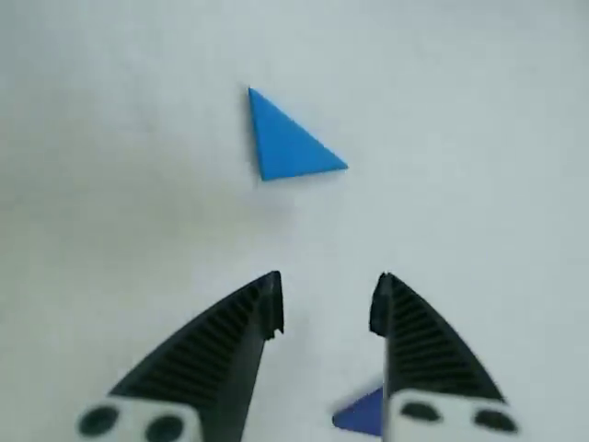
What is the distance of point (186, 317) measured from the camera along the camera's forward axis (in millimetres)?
179

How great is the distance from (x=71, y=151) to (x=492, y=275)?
0.18 meters

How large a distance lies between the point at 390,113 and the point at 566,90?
70 millimetres

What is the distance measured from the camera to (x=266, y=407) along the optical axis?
18.9cm

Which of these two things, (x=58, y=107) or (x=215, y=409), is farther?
(x=58, y=107)

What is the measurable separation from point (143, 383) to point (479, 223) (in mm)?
145

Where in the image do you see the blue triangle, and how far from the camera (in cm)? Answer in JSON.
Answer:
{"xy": [287, 146], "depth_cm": 15.9}

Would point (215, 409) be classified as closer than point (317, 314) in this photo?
Yes

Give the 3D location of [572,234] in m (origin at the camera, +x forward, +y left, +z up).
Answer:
(0.177, -0.114, -0.006)

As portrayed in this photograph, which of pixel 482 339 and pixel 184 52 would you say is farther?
pixel 482 339

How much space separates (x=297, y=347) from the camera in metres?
0.18

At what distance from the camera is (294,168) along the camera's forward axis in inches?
6.38

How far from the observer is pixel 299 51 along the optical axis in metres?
0.16

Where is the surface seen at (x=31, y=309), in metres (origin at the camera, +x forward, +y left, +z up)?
(0.176, 0.116, -0.037)

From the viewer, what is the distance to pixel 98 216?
169mm

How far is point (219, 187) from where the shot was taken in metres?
0.17

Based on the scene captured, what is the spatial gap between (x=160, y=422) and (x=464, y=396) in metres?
0.06

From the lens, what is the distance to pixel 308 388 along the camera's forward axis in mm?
188
